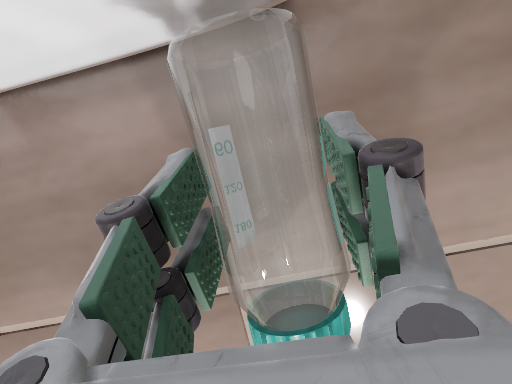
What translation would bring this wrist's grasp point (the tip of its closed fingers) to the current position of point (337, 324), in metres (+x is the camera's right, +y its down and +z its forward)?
(0.027, 0.049, -0.003)

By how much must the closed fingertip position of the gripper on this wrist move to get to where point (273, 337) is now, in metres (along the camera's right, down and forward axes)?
(0.001, 0.053, -0.005)

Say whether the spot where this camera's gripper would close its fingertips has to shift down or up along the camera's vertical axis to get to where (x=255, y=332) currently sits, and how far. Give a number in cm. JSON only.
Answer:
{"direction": "down", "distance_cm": 5.4}

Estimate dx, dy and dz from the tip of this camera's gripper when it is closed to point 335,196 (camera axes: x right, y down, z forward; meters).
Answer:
(0.029, -0.002, 0.009)

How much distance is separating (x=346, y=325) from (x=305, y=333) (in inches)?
0.86

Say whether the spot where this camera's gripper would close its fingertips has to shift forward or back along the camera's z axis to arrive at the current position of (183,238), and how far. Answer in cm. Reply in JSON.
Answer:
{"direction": "back", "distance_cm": 2.1}

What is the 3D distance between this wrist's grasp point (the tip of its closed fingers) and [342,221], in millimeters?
30

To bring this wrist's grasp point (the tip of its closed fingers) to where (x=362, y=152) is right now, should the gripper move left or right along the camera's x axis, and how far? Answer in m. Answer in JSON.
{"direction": "right", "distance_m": 0.023}

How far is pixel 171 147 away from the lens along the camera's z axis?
0.20 metres

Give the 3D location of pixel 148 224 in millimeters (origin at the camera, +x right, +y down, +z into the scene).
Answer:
(-32, 10, 95)

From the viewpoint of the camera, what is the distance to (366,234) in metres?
0.11

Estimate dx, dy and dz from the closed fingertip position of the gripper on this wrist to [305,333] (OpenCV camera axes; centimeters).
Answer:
(1.3, 4.9, -0.9)

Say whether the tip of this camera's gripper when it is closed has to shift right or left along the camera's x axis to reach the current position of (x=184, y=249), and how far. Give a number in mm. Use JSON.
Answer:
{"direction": "left", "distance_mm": 33}

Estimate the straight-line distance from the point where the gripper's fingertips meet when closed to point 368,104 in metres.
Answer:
0.10

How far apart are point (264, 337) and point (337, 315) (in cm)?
3.0

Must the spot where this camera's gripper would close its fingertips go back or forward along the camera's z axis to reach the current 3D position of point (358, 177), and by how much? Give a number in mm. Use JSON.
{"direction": "back", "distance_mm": 38}

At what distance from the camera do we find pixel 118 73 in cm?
19.8

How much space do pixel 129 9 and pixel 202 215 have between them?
10.0cm

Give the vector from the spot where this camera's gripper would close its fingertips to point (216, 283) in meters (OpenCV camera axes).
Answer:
(-0.022, 0.033, 0.000)

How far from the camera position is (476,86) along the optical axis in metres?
0.18
